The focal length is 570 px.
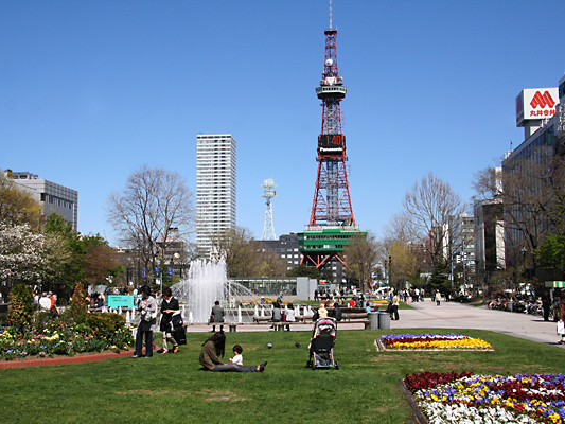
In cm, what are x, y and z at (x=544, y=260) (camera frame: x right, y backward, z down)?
(1716, -3752, 316)

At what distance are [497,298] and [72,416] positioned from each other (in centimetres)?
4258

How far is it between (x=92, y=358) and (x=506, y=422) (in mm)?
9591

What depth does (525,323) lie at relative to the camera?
2768 cm

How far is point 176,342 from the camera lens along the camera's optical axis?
15.6 metres

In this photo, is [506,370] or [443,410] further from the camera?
[506,370]

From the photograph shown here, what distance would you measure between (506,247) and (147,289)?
2315 inches

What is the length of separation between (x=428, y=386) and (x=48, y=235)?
4669 cm

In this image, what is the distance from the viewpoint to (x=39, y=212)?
55328 millimetres

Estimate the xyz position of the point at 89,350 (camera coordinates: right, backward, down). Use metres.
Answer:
(-4.71, -13.92, 3.38)

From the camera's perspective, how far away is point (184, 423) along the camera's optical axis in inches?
299

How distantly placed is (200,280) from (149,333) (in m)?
21.7

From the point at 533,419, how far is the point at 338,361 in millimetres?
6434

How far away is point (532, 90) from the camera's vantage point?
7415 cm

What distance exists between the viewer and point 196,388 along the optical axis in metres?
10.0

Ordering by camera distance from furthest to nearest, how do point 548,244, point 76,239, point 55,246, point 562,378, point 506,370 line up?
point 76,239 → point 55,246 → point 548,244 → point 506,370 → point 562,378

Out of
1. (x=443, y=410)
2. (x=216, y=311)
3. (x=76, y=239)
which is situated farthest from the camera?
(x=76, y=239)

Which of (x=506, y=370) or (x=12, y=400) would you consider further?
(x=506, y=370)

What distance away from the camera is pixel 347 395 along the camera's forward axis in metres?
9.40

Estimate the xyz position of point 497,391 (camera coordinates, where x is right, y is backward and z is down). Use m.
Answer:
(3.22, -8.56, 2.69)

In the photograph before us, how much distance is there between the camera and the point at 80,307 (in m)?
22.6

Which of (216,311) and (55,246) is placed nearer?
(216,311)

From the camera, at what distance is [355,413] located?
8185 millimetres
